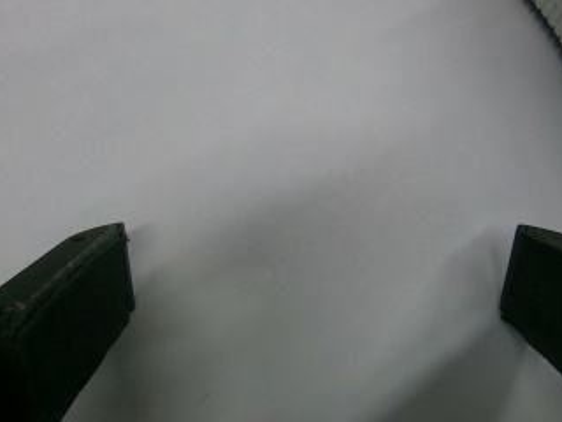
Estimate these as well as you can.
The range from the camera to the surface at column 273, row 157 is 14 cm.
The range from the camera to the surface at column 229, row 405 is 11 cm.
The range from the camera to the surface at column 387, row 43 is 16 cm.
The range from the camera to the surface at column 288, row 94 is 15 cm.
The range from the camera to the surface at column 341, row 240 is 13 cm.
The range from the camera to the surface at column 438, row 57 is 16 cm.
